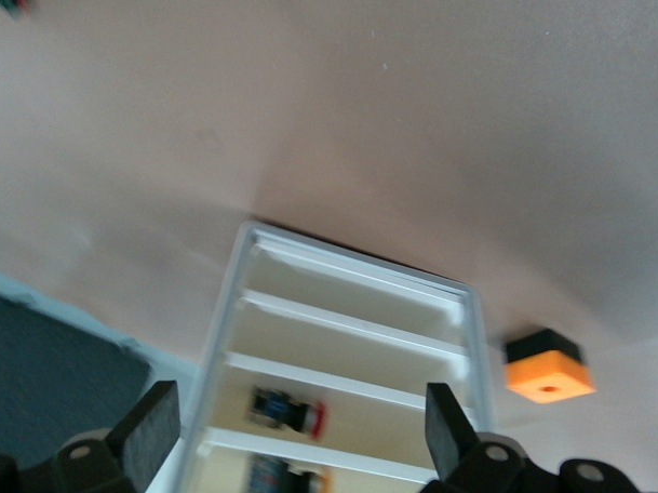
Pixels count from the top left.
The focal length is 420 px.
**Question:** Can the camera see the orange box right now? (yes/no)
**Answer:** Yes

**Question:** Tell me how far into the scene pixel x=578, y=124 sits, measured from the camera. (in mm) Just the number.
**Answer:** 328

